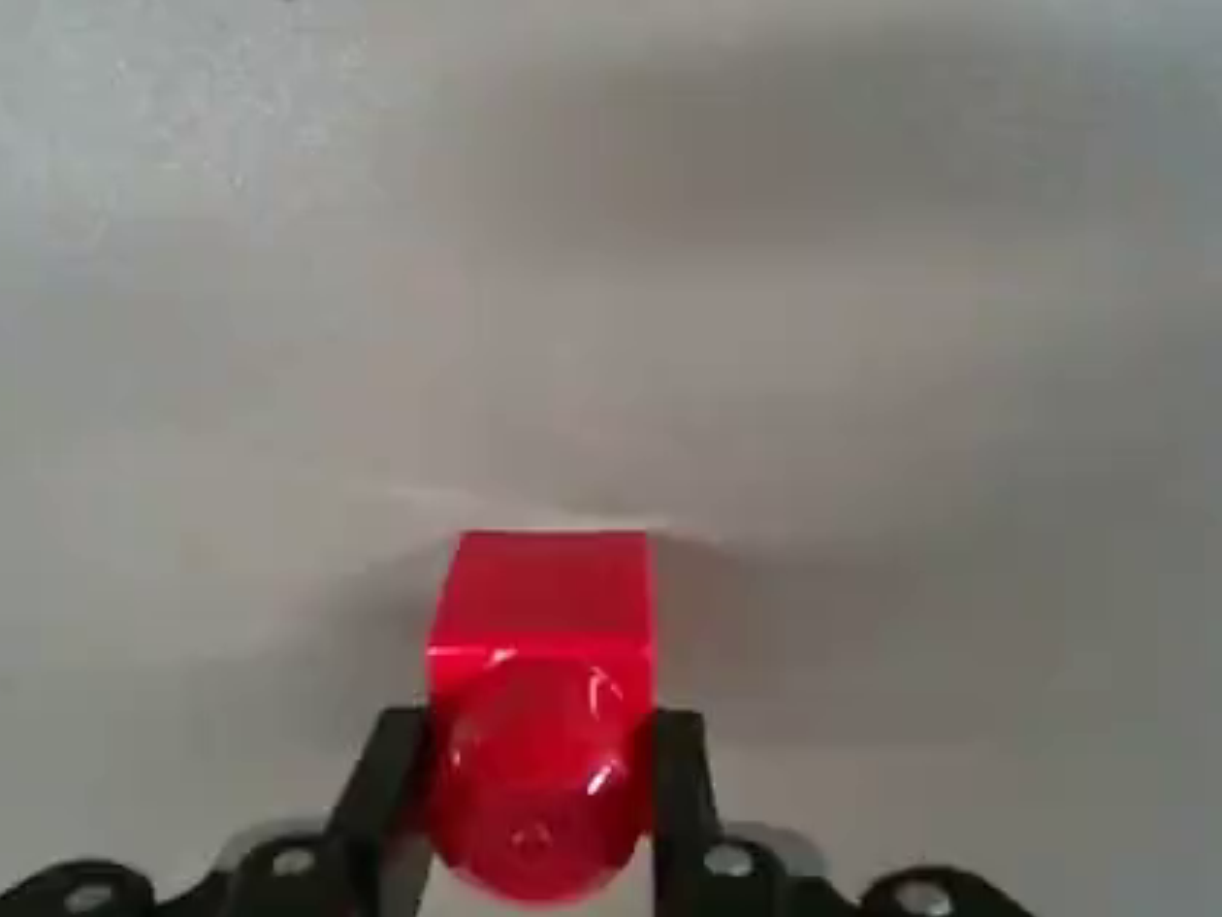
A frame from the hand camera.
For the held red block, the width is 3 centimetres.
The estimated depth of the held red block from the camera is 15 centimetres.
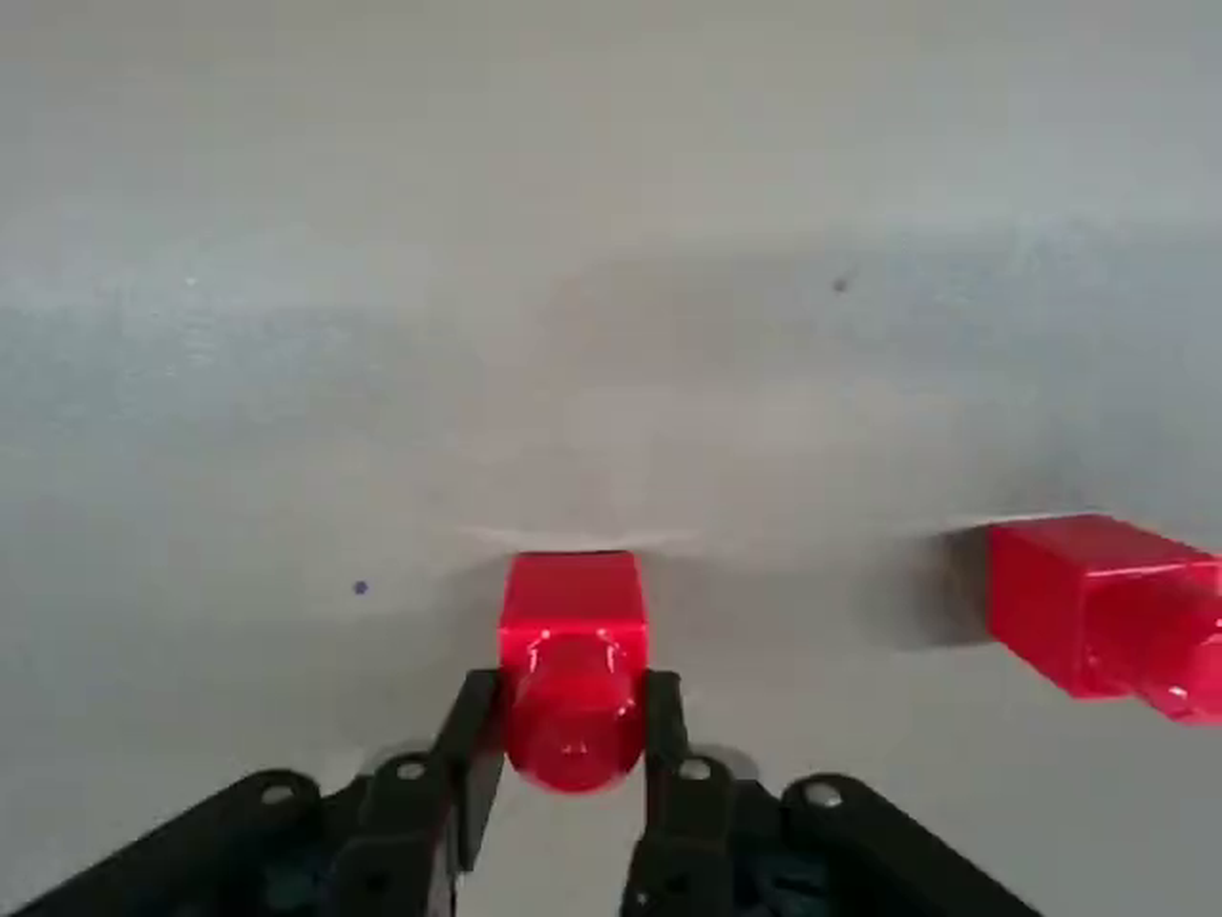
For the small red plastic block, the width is 3 centimetres.
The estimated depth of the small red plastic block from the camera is 15 centimetres.
